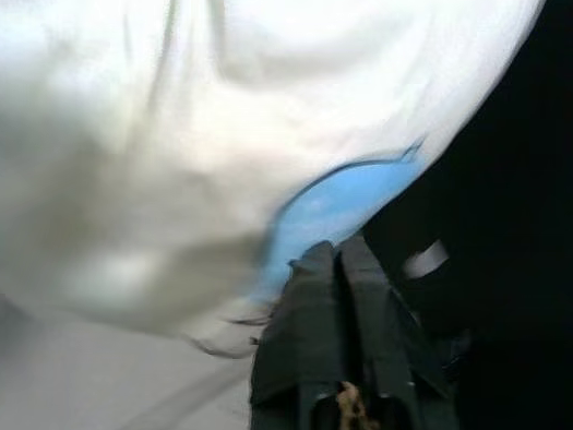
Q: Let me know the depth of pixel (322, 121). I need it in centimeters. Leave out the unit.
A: 11.2
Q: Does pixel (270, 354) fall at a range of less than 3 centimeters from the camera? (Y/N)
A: N
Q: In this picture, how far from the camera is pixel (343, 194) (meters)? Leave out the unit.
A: 0.121
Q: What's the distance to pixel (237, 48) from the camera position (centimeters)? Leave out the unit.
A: 9.7
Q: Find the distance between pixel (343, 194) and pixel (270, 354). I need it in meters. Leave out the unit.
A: 0.058
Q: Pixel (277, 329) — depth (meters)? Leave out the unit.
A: 0.077
